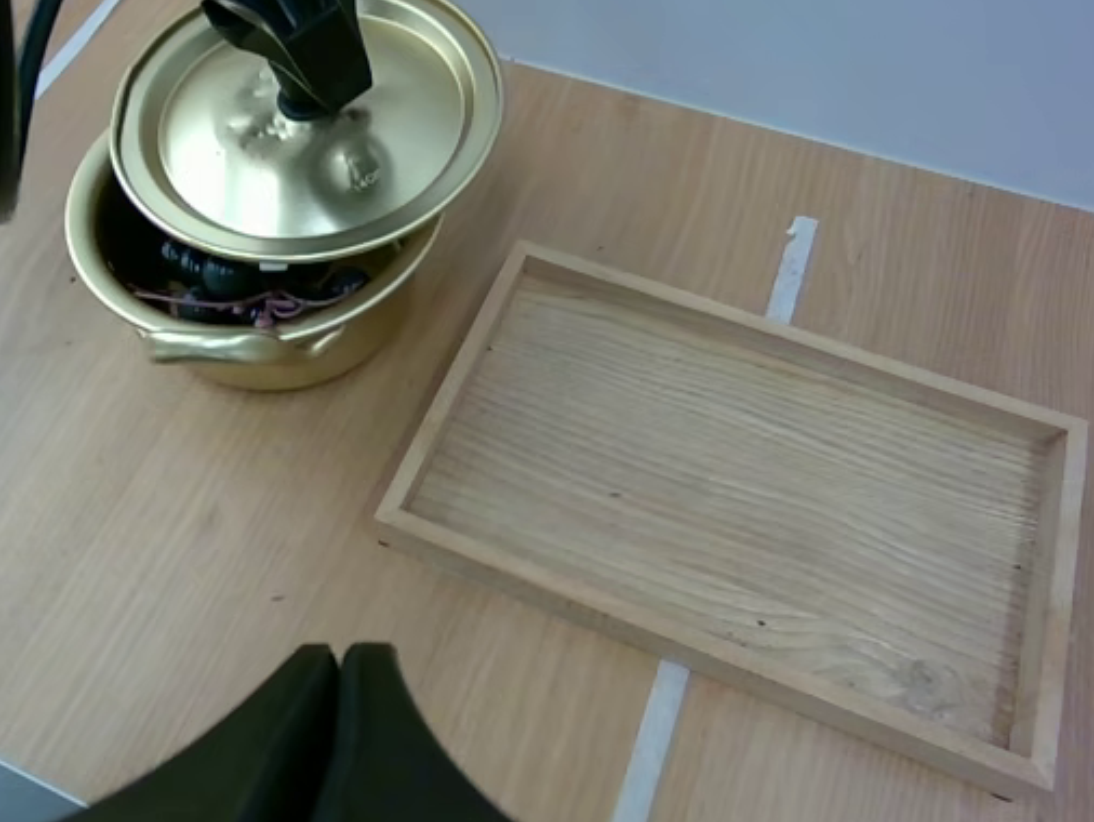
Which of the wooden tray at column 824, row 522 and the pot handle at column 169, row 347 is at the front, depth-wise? the pot handle
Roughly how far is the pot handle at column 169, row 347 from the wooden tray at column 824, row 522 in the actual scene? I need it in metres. 0.271 metres
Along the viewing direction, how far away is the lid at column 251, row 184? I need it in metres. 0.328 metres
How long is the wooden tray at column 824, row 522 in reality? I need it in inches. 10.3 inches
